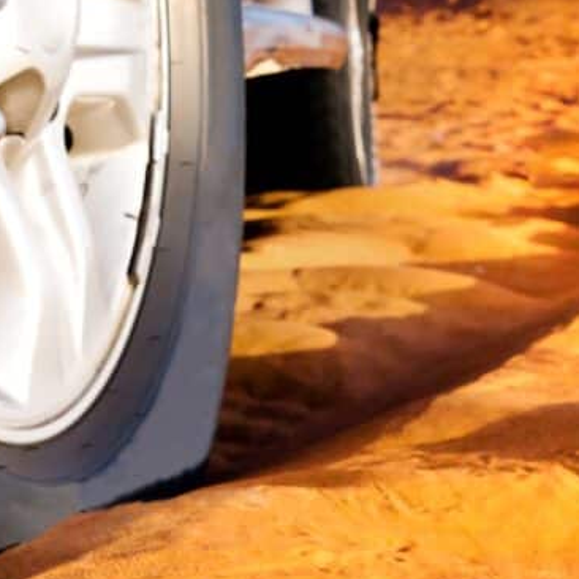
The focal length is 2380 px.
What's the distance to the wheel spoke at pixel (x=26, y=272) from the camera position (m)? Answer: Depth: 1.24 m.
